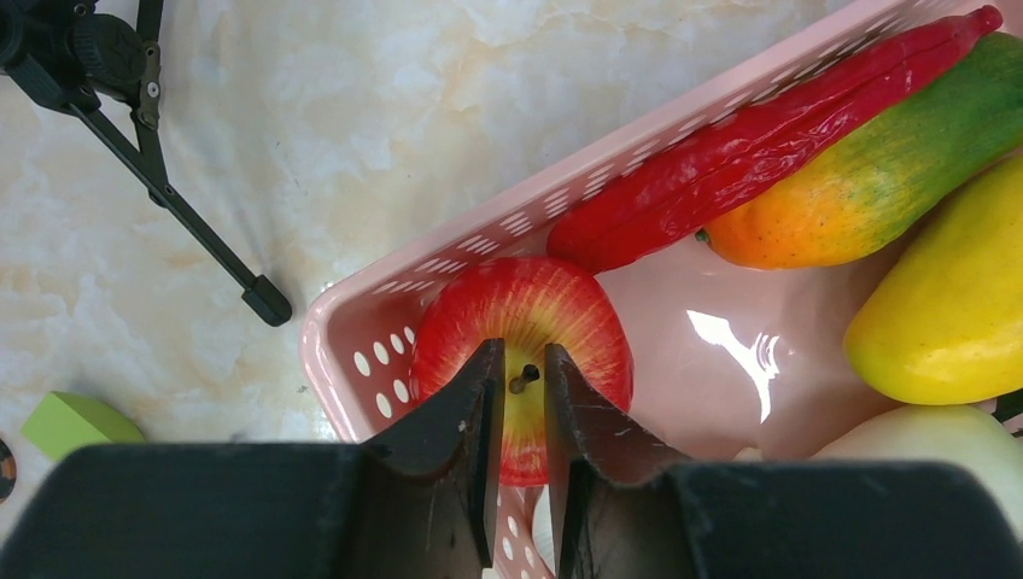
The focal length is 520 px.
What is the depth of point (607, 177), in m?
0.173
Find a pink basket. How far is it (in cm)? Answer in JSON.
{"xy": [747, 382], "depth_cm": 22.3}
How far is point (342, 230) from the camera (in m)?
0.231
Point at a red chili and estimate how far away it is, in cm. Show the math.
Position in the image: (697, 180)
Edge pixels: (757, 103), (795, 171)
Apparent span = √((795 - 757)² + (171 - 103)²) = 78 px
Real span ≈ 2.3 cm
Depth = focal length × real span / apparent span = 520 × 2.3 / 78 = 15.3 cm
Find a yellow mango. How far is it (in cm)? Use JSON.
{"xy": [935, 328], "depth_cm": 17.3}
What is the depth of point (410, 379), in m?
0.172
